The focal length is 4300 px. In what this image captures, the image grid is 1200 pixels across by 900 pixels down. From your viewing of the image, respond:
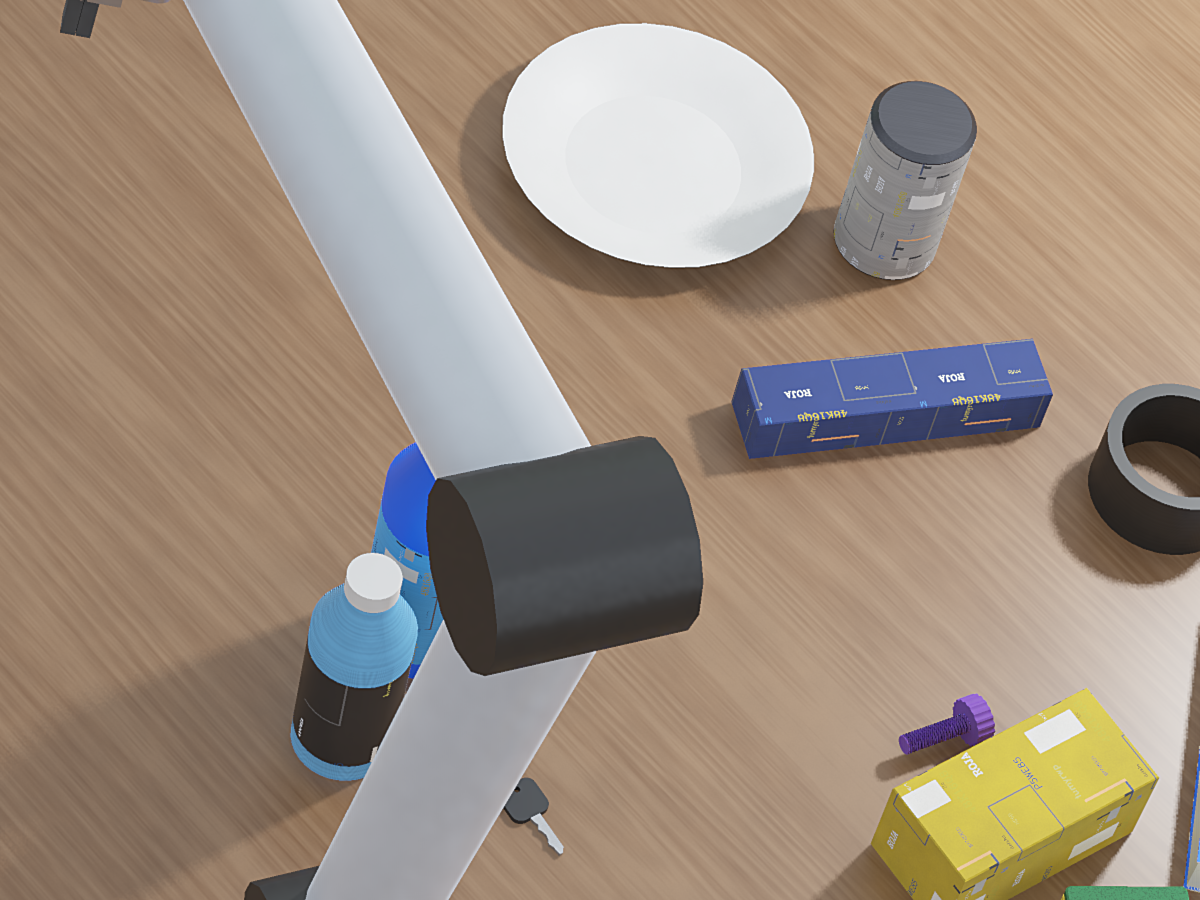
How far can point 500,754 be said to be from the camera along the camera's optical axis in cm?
182.1

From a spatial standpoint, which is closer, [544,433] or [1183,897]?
[544,433]

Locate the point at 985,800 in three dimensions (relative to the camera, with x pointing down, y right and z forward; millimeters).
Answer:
(196, 215, 2396)

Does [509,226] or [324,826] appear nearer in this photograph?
[324,826]

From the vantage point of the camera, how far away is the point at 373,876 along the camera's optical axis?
6.496 ft

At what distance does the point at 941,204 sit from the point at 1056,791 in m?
0.411

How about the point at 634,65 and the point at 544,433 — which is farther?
the point at 634,65

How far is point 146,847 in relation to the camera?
2.366m

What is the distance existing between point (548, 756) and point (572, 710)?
0.035 metres

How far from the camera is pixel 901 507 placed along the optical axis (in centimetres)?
258.4

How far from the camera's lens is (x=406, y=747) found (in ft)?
6.108

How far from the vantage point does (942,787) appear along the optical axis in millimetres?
2397

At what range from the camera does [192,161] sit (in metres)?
2.656

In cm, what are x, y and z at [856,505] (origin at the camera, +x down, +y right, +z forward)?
(3.3, 15.4, 258.0)

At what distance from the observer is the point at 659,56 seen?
274.5cm

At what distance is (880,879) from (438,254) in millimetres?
747

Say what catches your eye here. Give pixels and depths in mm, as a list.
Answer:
- box (891, 398): 2586 mm
- bottle (354, 670): 2320 mm

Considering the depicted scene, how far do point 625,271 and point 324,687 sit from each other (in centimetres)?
42.8
